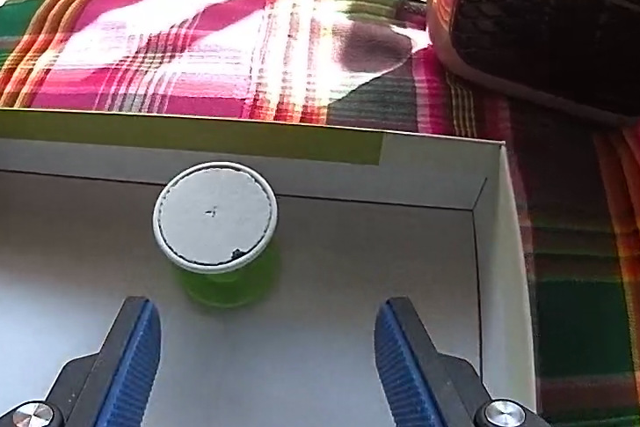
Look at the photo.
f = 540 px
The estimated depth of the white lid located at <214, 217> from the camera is 0.14 metres.
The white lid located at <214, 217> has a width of 0.03 metres.
